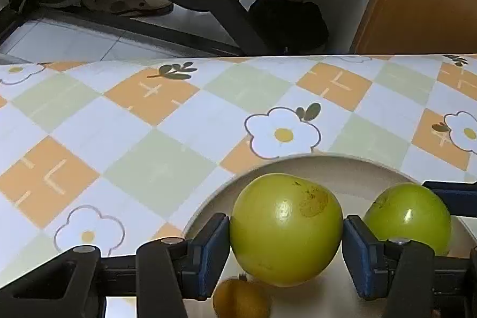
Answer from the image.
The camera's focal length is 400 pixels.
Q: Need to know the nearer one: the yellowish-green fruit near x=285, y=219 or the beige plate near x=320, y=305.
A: yellowish-green fruit
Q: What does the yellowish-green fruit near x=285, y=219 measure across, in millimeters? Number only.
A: 42
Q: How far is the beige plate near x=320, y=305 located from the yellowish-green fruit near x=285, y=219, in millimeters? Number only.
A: 103
